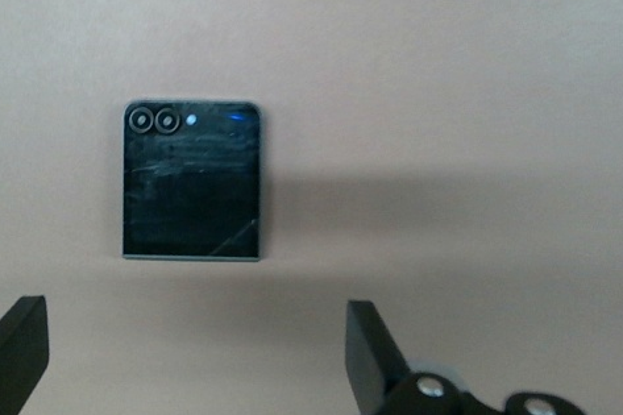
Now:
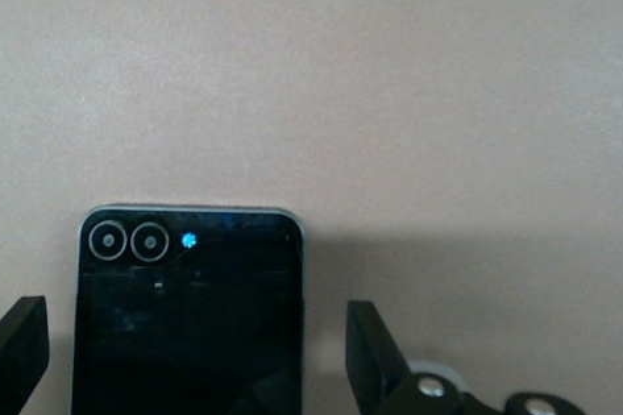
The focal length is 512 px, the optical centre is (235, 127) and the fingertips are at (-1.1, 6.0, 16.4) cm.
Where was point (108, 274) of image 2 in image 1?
[142, 141]
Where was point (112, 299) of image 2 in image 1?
[144, 162]
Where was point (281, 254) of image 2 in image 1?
[247, 130]
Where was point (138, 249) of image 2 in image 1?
[160, 125]
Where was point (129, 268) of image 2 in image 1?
[155, 137]
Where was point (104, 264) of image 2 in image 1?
[140, 134]
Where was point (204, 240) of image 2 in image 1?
[201, 120]
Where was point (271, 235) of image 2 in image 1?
[242, 116]
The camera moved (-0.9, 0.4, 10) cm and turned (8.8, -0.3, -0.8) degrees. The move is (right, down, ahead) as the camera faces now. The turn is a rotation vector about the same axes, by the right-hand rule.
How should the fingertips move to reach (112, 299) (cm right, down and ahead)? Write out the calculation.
In image 1: (144, 162)
Lens distortion: small
With the camera's turn undone = (144, 162) rotated by (-8.8, 0.3, 0.8) degrees = (144, 241)
Disparity in y = 241 - 299 = -58 px
Pixels from centre = 241 - 127 = 114 px
Depth = (focal length * move down - pixels from centre * move ahead) / disparity = (512 * 0.4 - 114 * 10) / (-58) = (204.8 - 1140) / (-58) = -935.2 / (-58) = 16.1 cm
Right of the camera = (x - centre x) * depth / focal length = (112 - 235) * 16.1 / 512 = -3.9 cm
Down from the camera = (y - centre y) * depth / focal length = (299 - 127) * 16.1 / 512 = 5.4 cm
From the fingertips = (right, down, depth) - fingertips = (-3.9, 5.4, 16.1) - (-1.1, 6.0, 16.4) = (-2.8, -0.6, -0.3) cm
Between the fingers? maybe
